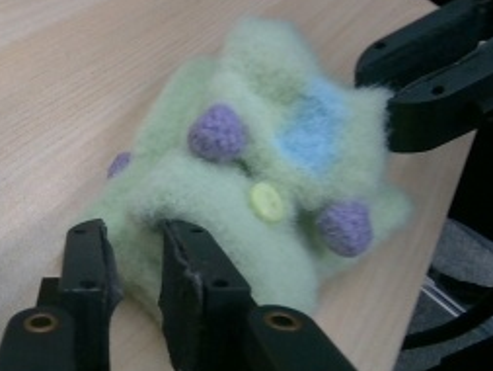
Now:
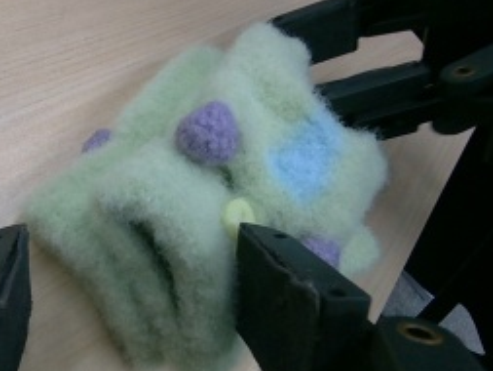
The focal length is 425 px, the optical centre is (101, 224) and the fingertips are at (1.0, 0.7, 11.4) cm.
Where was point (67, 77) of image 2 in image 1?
[81, 110]
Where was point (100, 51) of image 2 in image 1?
[107, 81]
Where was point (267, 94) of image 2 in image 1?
[262, 85]
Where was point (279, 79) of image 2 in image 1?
[268, 68]
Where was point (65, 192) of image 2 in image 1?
[100, 215]
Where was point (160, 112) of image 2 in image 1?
[170, 126]
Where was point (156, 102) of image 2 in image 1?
[165, 119]
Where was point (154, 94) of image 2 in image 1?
[162, 112]
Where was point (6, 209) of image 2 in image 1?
[50, 239]
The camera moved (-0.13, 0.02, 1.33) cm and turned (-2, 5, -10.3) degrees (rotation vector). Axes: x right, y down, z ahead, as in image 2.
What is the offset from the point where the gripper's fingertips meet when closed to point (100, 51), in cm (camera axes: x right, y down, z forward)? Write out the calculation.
Same point in image 1: (107, 81)
Lens distortion: small
Without the rotation = (107, 81) rotated by (2, -5, 10.3) degrees = (97, 64)
Shift in y = 64 - 51 = 13 px
Pixels from centre = 64 - 224 = -160 px
Depth = (focal length · move down - pixels from centre · move ahead) / shift = (425 · 0.02 - (-160) · 1.33) / 13 = (8.5 - (-212.8)) / 13 = 221.3 / 13 = 17.0 cm
Right of the camera = (x - centre x) · depth / focal length = (100 - 101) · 17.0 / 425 = 0.0 cm
Down from the camera = (y - centre y) · depth / focal length = (51 - 224) · 17.0 / 425 = -6.9 cm
Offset = (right, down, depth) - fingertips = (0.0, -6.9, 17.0) - (1.0, 0.7, 11.4) = (-1.0, -7.6, 5.6) cm
Between the fingers? no
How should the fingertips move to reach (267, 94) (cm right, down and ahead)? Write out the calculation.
Same point in image 1: (262, 85)
Lens distortion: small
Without the rotation = (262, 85) rotated by (2, -5, 10.3) degrees = (245, 100)
Shift in x = 245 - 267 = -22 px
Pixels from centre = 245 - 101 = 144 px
Depth = (focal length · move right - pixels from centre · move ahead) / shift = (425 · (-0.13) - 144 · 1.33) / (-22) = (-55.25 - 191.52) / (-22) = -246.77 / (-22) = 11.2 cm
Right of the camera = (x - centre x) · depth / focal length = (267 - 101) · 11.2 / 425 = 4.4 cm
Down from the camera = (y - centre y) · depth / focal length = (94 - 224) · 11.2 / 425 = -3.4 cm
Offset = (right, down, depth) - fingertips = (4.4, -3.4, 11.2) - (1.0, 0.7, 11.4) = (3.4, -4.1, -0.2) cm
Between the fingers? no
